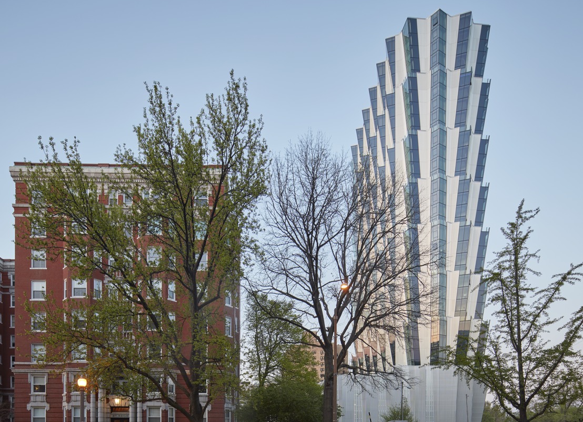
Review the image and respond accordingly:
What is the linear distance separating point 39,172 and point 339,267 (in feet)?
56.0

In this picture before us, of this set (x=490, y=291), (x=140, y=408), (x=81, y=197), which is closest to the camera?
(x=81, y=197)

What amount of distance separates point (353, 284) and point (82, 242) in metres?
15.6

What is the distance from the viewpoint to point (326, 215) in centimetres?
3842

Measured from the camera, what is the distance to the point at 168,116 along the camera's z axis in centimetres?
3444

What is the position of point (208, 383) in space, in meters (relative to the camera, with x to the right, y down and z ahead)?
(-4.38, 9.08, 35.24)

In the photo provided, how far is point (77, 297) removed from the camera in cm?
5599

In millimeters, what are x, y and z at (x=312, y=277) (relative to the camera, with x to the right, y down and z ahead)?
(1202, 3774, 38279)

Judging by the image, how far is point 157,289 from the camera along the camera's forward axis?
3508 cm

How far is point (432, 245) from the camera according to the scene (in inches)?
1952

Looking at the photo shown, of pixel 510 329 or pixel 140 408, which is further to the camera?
pixel 140 408

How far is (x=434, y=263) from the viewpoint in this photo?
3963 cm

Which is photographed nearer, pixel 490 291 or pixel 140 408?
pixel 490 291

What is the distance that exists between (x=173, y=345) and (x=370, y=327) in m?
12.8

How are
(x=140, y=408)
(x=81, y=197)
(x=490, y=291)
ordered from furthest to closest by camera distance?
(x=140, y=408)
(x=490, y=291)
(x=81, y=197)

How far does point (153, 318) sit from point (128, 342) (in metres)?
1.79

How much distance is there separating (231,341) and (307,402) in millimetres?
11440

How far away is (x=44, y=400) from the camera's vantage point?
55891 millimetres

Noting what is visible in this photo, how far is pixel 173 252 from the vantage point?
35.9m

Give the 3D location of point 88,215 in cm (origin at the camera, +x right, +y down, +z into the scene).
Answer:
(-987, 24, 3250)

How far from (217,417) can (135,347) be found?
25.7m

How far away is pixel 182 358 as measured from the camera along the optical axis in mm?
33298

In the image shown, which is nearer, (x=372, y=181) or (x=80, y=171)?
(x=80, y=171)
